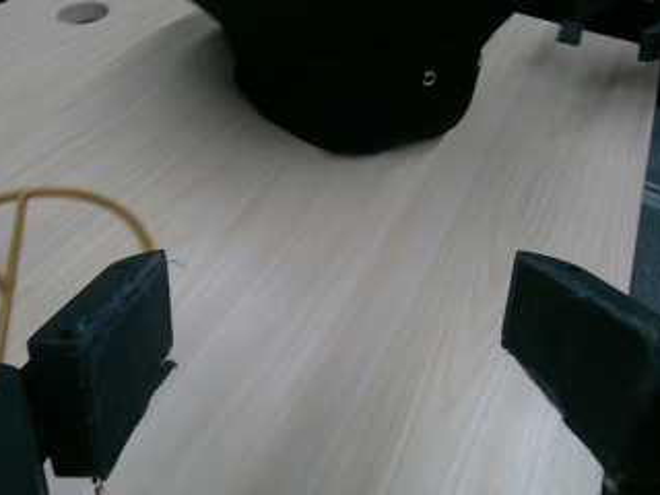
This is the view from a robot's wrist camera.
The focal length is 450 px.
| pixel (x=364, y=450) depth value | 202 millimetres |
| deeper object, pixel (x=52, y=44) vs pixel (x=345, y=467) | pixel (x=52, y=44) |
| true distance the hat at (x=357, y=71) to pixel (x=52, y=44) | 300 millimetres |
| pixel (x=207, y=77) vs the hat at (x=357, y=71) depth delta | 94 millimetres |
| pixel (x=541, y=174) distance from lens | 328 millimetres |
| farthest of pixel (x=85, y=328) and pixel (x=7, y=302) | pixel (x=7, y=302) |
